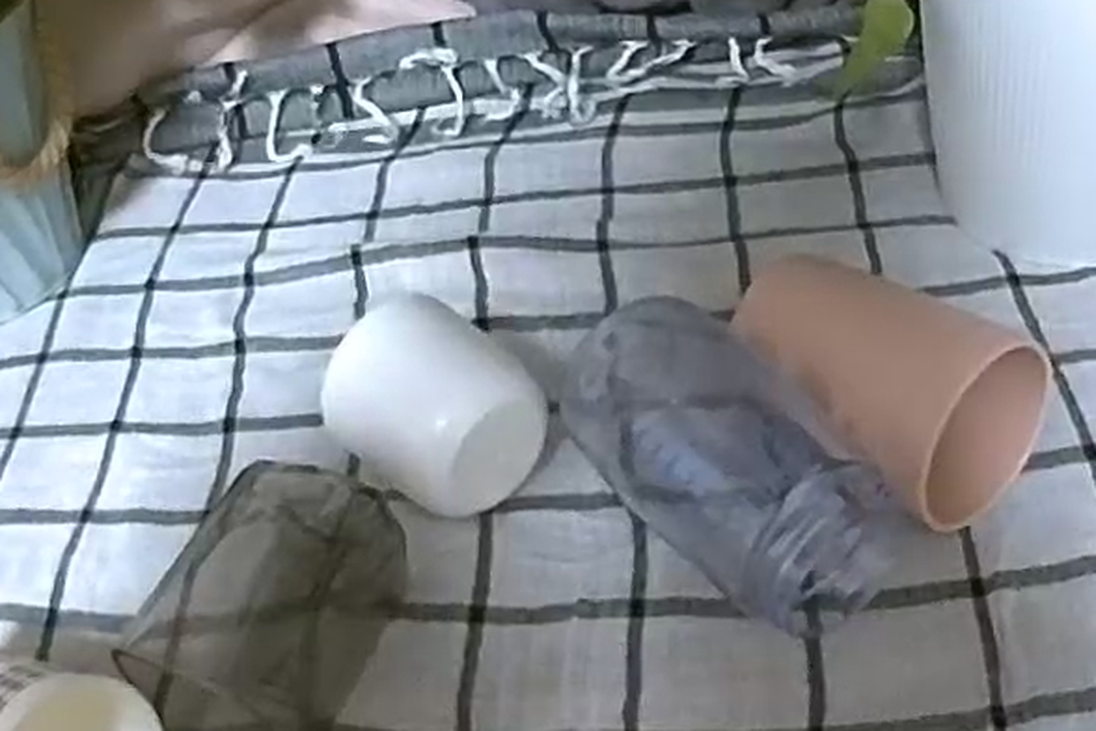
Q: What's your best estimate of how long the paper cup at <927, 392> is? Tell me briefly.
A: 113 millimetres or so.
Q: In this picture, how far from the camera is the white plant pot? Tell me briefly.
A: 432 millimetres, roughly.
Q: How much distance lies between the white cup at <429, 401> and the paper cup at <927, 392>, point to point? Tell me briefly.
A: Around 170 millimetres.
Q: Tell me the distance from the camera to the white cup at <429, 401>. Tell me briefly.
A: The white cup at <429, 401> sits about 393 millimetres away.
Q: Give me the width of the paper cup at <927, 392>, please. Tell me briefly.
A: Approximately 60 millimetres.
Q: How broad is the white cup at <429, 401>? Tell me briefly.
A: Somewhere near 85 millimetres.
Q: The paper cup at <927, 392> — depth? Tell me briefly.
A: Roughly 368 millimetres.
